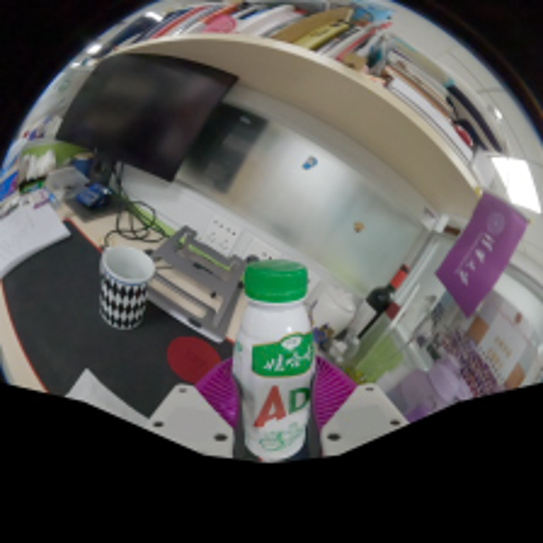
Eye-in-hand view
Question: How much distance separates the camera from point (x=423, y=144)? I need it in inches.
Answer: 9 in

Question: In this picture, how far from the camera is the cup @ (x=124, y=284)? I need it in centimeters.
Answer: 21 cm

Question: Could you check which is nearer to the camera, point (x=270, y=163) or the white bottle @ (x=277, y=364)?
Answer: the white bottle @ (x=277, y=364)

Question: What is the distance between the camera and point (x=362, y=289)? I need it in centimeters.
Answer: 58 cm

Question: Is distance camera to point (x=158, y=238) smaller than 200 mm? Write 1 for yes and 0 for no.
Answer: 0

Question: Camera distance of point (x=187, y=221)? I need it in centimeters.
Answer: 53 cm

